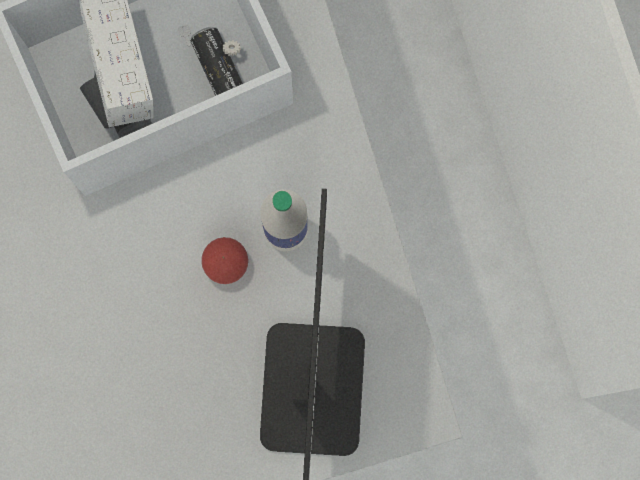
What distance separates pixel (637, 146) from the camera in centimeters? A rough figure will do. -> 214cm
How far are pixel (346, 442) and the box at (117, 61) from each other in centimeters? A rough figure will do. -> 75cm
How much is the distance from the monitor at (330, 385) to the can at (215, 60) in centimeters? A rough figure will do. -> 60cm
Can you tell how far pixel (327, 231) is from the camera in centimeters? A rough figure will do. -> 250cm
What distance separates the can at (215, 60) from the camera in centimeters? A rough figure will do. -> 249cm
